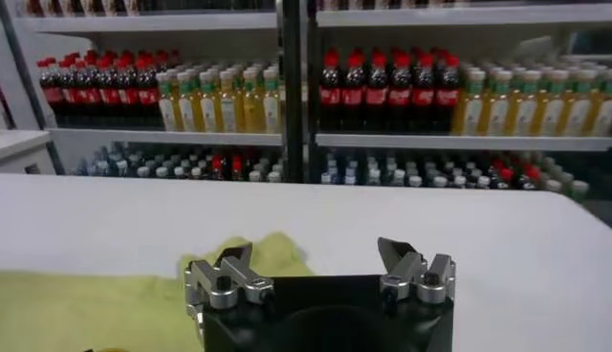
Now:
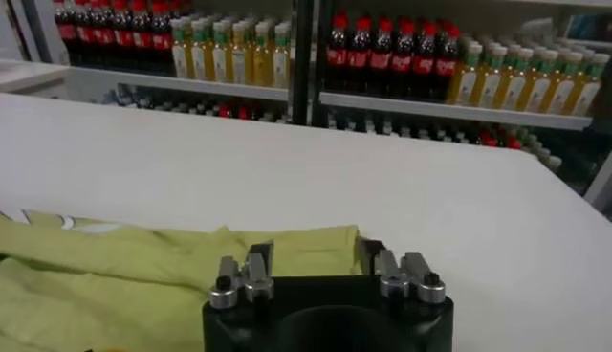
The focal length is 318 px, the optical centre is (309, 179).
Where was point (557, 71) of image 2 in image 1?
[568, 90]
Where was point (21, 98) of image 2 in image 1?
out of view
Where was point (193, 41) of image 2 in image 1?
[180, 93]
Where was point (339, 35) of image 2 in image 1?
[331, 74]
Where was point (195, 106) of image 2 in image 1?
[187, 157]
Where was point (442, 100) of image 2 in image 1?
[447, 132]
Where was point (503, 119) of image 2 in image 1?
[516, 146]
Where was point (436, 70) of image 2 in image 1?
[437, 101]
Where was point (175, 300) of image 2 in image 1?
out of view
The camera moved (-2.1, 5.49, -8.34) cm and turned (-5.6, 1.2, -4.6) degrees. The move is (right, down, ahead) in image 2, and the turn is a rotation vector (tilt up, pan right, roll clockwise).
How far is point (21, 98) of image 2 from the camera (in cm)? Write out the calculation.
In image 1: out of view, so can't triangulate
Depth: about 66.5 cm
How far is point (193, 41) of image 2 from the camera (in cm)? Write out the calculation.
In image 1: (180, 93)
Lens distortion: small
Without the rotation = (180, 93) rotated by (5.6, -1.2, 4.6) degrees = (177, 47)
Parallax in x = 177 - 193 = -16 px
Pixels from centre = 177 - 309 = -132 px
Depth = (focal length * move right - pixels from centre * move ahead) / parallax = (318 * (-2.1) - (-132) * (-8.34)) / (-16) = (-667.8 - 1100.88) / (-16) = -1768.68 / (-16) = 110.5 cm
